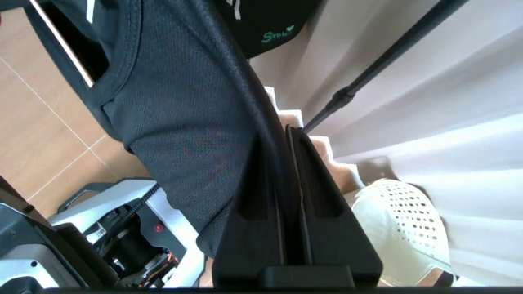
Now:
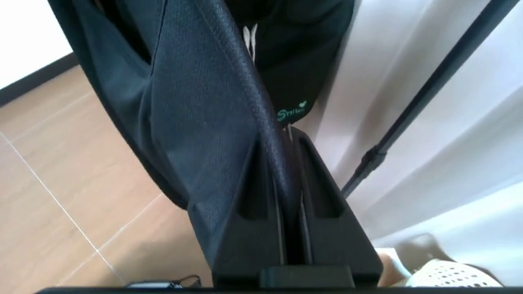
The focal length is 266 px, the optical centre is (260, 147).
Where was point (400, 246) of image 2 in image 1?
[360, 163]
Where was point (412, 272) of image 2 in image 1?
[366, 184]
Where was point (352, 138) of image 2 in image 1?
[335, 65]
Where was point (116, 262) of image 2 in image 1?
[107, 159]
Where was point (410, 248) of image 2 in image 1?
[368, 166]
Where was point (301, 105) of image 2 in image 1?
[288, 29]
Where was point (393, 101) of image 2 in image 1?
[378, 37]
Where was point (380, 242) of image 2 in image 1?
[345, 159]
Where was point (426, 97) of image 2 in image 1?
[394, 56]
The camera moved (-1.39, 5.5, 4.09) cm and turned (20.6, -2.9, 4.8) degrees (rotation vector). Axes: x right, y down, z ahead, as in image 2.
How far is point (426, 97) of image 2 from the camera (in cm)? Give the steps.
Same point in image 1: (394, 56)
Lens distortion: small
Without the rotation = (394, 56) rotated by (-20.6, 2.9, -4.8) degrees = (399, 143)
Shift in y = 143 - 97 = 46 px
Pixels from centre = 143 - 147 = -4 px
Depth = (focal length × move down - pixels from centre × move ahead) / shift = (266 × 5.5 - (-4) × 4.09) / 46 = (1463 - (-16.36)) / 46 = 1479.36 / 46 = 32.2 cm
